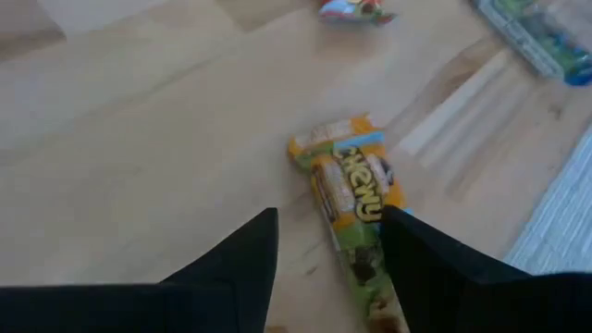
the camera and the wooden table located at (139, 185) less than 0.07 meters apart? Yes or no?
No.
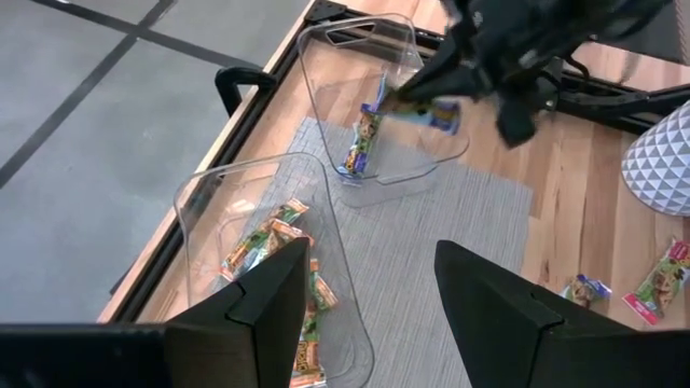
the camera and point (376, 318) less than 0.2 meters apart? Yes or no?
No.
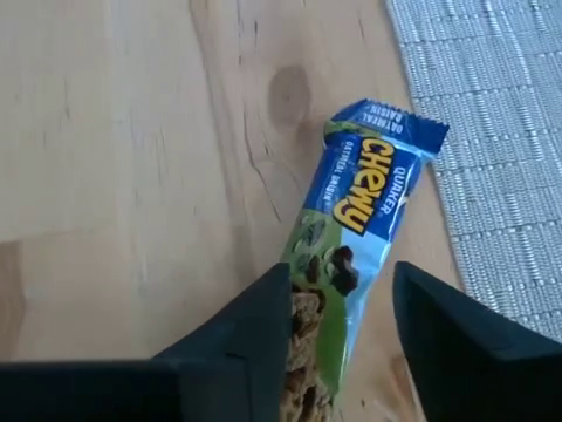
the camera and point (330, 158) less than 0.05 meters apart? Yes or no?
No.
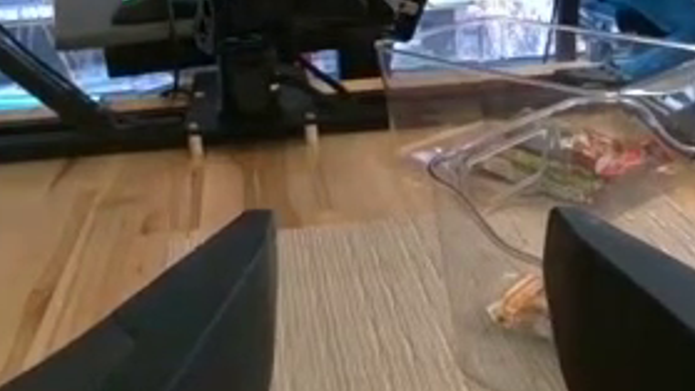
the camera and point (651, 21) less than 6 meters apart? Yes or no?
Yes.
